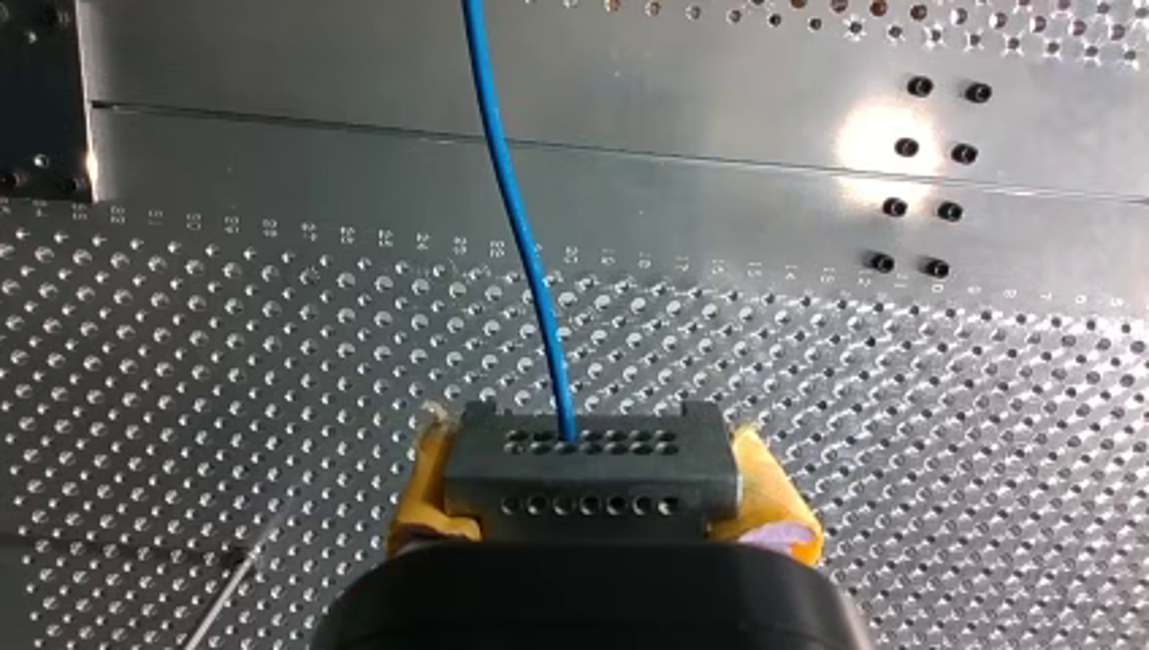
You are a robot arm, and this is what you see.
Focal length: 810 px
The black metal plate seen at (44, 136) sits 0.414 m from the camera.
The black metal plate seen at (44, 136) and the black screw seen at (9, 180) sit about 0.029 m from each other.
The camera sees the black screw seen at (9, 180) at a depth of 0.416 m.
